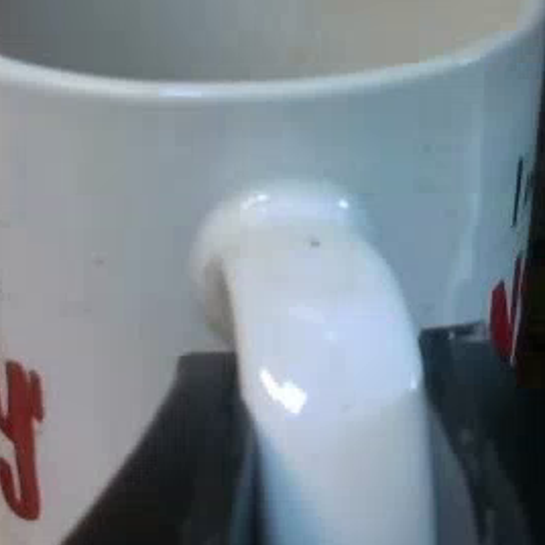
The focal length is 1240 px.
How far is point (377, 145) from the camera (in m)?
0.129
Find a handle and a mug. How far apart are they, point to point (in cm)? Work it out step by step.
Handle: at (310, 306), depth ~ 10.6 cm
Mug: at (220, 123), depth ~ 12.2 cm
Difference in the image plane ~ 1.8 cm
Depth difference = 12.2 - 10.6 = 1.6 cm
Straight-line distance = sqrt(difference in the image plane**2 + depth difference**2) = sqrt(1.8**2 + 1.6**2) = 2.4 cm
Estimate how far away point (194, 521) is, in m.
0.081
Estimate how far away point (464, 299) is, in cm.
15.2
